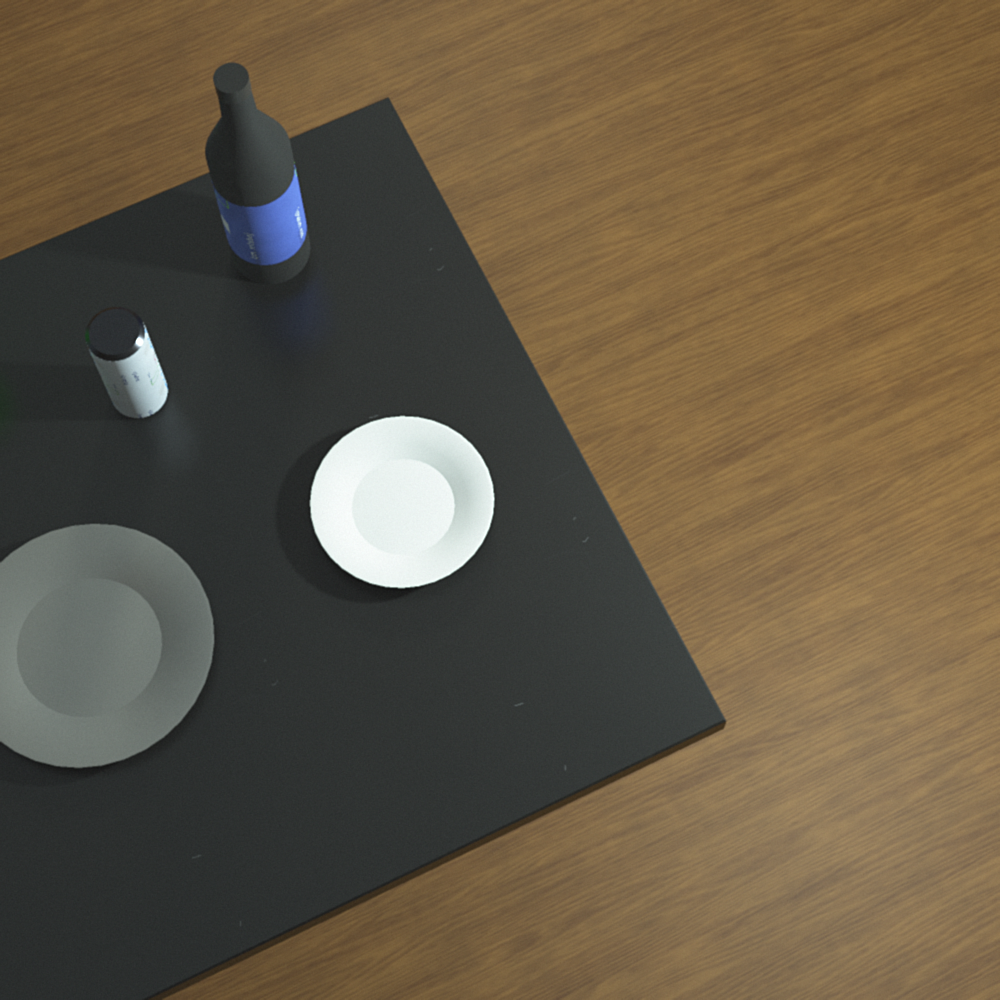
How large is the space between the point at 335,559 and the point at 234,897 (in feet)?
1.024

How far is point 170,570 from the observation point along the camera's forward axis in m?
1.891

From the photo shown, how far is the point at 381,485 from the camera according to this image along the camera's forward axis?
1.930m

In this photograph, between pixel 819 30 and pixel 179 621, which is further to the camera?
pixel 819 30

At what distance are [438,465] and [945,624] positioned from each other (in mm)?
916

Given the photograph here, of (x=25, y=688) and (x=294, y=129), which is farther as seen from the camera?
(x=294, y=129)

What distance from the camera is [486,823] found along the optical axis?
5.964 ft

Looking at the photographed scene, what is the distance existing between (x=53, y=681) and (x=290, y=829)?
9.99 inches

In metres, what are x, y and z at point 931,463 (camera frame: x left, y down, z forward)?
(-0.551, -0.047, 2.671)

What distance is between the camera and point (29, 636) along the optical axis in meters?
1.880

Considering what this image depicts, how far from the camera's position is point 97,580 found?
1.898 meters

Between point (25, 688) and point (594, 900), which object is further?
point (594, 900)

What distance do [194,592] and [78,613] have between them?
0.107m

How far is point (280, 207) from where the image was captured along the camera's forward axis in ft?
6.199

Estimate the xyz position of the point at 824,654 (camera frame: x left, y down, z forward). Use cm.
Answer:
(-40.0, 19.1, 258.0)

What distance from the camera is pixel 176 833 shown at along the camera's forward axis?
1817 mm

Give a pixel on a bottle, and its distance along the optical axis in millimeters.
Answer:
[255, 184], 1837 millimeters

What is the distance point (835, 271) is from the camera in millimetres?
2772
